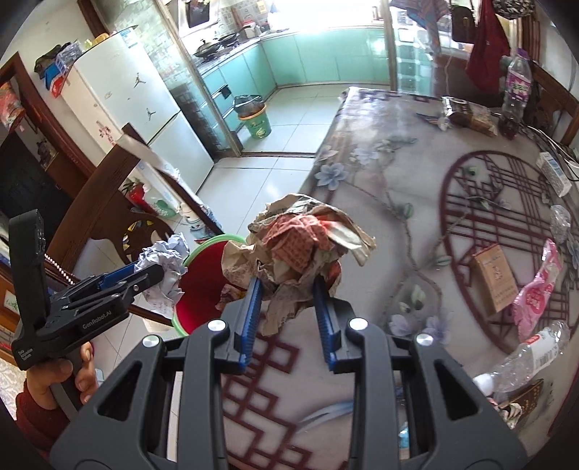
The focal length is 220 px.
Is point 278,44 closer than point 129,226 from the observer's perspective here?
No

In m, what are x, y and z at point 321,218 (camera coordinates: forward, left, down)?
(0.126, -0.019, -0.005)

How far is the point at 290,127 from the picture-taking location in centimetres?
187.8

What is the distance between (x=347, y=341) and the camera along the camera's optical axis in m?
0.07

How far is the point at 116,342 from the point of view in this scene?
3.830 ft

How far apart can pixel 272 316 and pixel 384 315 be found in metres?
0.18

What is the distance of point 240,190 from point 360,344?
159.1 centimetres

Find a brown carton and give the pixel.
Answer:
(494, 282)

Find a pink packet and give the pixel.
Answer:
(539, 293)

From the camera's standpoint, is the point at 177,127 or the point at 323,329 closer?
the point at 323,329

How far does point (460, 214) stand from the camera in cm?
27.6

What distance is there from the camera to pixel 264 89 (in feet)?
7.51

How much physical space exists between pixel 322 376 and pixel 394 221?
0.24 m

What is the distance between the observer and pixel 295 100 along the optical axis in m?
2.18

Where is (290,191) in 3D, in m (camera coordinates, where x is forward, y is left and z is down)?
(1.439, -0.012, -0.231)

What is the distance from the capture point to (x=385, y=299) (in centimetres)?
25.2

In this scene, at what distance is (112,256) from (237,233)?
1440 mm

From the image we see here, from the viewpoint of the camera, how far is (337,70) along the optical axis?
2.06 m

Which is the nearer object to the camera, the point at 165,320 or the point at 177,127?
the point at 165,320

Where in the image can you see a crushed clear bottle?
(532, 358)
